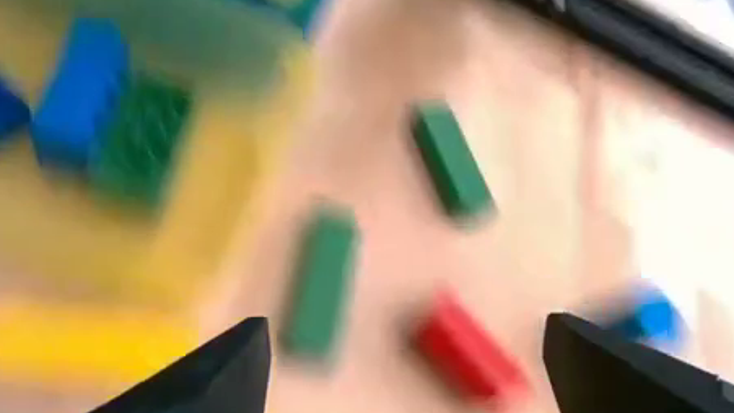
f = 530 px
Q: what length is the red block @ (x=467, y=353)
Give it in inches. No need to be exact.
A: Roughly 2 inches.
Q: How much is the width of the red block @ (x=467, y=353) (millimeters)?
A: I'd estimate 28 millimeters.
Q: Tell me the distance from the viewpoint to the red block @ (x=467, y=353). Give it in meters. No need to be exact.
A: 0.25 meters or so.
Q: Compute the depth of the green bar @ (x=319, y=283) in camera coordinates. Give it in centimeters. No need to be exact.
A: I'd estimate 25 centimeters.
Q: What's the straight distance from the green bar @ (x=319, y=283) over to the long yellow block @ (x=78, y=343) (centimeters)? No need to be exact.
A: Estimated: 10 centimeters.
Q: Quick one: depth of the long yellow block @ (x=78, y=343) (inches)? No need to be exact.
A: Its depth is about 8 inches.
